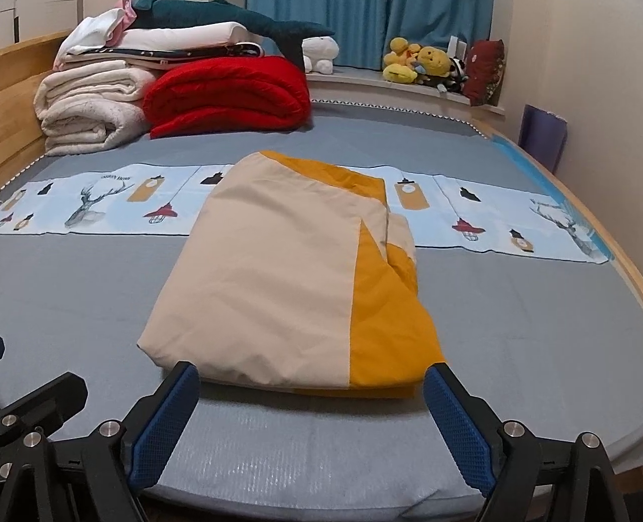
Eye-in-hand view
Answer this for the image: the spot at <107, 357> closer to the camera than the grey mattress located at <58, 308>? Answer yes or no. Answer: Yes
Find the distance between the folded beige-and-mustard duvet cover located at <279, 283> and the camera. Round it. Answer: 33 centimeters
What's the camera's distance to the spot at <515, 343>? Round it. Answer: 37 centimeters
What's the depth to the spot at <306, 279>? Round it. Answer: 34 centimeters
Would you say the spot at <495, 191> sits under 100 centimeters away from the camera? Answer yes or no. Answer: Yes
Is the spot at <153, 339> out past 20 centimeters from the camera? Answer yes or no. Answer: Yes
